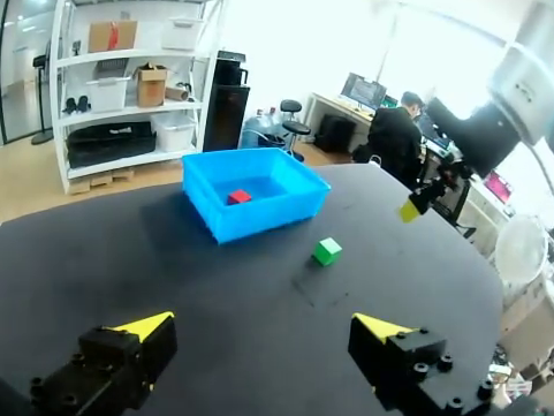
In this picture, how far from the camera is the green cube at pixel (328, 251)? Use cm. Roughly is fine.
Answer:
36 cm.
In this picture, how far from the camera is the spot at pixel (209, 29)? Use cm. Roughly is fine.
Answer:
151 cm.
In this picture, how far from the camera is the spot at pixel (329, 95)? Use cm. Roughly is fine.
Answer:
284 cm.
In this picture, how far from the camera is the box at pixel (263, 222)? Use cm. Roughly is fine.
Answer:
39 cm.
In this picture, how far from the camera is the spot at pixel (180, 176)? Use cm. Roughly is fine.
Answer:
176 cm.
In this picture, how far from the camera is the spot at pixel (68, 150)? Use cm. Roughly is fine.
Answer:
120 cm.
